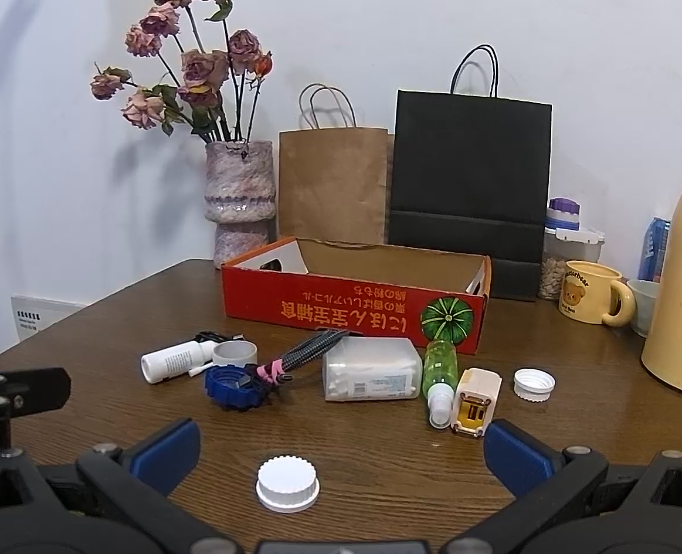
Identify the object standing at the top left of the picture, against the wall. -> A vase of flowers
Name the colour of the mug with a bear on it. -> Yellow
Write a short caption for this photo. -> A robot gripper faces a wooden table scattered with bottles, caps and other small items in front of an open box and two paper bags.
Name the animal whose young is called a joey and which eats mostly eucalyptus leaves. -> Koala
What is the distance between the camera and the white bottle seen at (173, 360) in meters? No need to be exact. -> Approx. 0.40 metres
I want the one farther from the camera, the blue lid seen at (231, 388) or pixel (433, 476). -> The blue lid seen at (231, 388)
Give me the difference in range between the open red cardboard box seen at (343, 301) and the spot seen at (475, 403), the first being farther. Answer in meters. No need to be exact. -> Approx. 0.19 metres
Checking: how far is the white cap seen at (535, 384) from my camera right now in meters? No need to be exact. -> Approx. 0.38 metres
